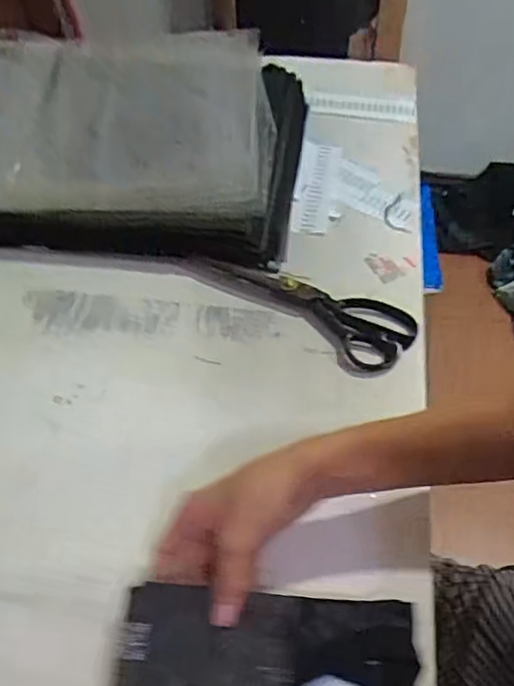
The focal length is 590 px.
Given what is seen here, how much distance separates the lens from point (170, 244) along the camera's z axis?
66.1cm

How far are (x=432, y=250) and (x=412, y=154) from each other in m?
1.100

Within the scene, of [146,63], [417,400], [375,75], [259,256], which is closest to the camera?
[417,400]

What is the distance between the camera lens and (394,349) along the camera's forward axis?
56.5 centimetres

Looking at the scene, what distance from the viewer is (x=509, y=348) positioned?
5.539 ft

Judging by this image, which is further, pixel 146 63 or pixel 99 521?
pixel 146 63

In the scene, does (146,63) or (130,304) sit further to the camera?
(146,63)

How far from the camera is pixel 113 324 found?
620 mm

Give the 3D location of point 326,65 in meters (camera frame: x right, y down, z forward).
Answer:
(0.098, -0.328, 0.874)

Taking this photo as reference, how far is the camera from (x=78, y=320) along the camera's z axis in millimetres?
622

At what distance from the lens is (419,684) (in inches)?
13.64

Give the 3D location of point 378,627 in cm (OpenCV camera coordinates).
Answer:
(8.4, 19.8, 37.3)

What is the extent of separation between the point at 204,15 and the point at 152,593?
1.697 meters

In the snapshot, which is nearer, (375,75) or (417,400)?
(417,400)

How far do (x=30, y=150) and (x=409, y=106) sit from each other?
43.4 cm

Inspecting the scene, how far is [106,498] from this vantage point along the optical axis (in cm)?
47.6

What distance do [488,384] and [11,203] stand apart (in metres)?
1.363

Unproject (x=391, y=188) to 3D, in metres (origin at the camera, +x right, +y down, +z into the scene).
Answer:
(0.154, -0.158, 0.716)

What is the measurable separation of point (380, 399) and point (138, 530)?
239 mm

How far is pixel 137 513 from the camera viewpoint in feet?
1.545

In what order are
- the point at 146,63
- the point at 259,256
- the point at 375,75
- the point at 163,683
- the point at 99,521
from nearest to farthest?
the point at 163,683 < the point at 99,521 < the point at 259,256 < the point at 146,63 < the point at 375,75

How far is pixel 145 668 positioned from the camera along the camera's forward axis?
365mm

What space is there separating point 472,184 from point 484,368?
62.2 centimetres
